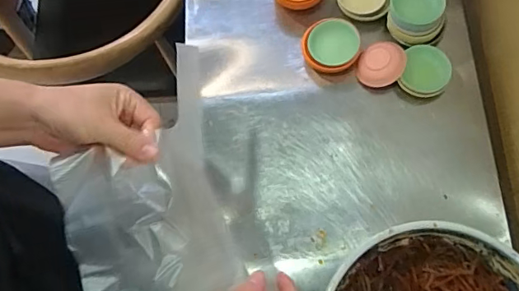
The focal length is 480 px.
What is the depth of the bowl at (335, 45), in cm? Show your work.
Edge pixels: (302, 45), (360, 45)
Physical size ≈ 9.7 cm
Size in pixels = 360 − 302 = 58 px
Depth = focal length × physical size / size in pixels = 480 × 9.7 / 58 = 80.3 cm
